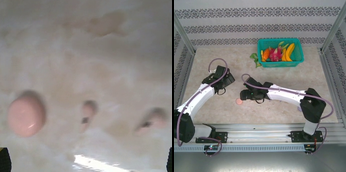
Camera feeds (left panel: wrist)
To be in line with the pink case @ x=26, y=115, the fingertips should slide 74 mm to the left.
To be level with the pink case @ x=26, y=115, the gripper must still advance 126 mm.
